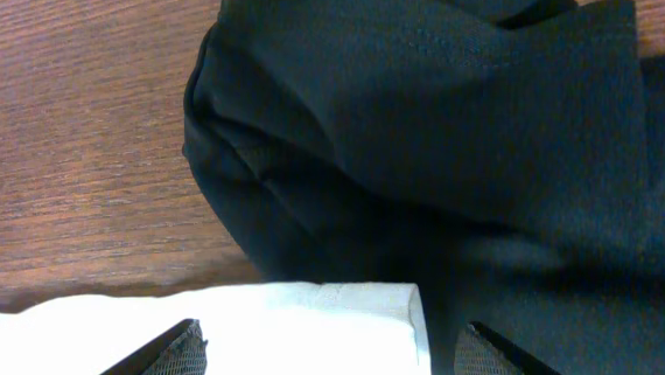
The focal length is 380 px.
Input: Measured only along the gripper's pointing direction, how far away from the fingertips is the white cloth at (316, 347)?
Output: 15 millimeters
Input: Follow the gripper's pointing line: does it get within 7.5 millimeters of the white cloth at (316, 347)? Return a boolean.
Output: False
